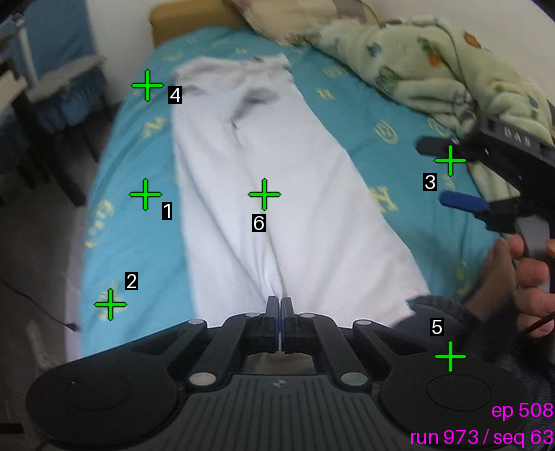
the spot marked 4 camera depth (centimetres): 52.6
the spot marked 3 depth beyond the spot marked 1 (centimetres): 11.3
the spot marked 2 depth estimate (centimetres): 26.2
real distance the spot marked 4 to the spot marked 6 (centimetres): 51.3
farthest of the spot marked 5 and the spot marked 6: spot marked 6
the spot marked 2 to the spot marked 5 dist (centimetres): 33.2
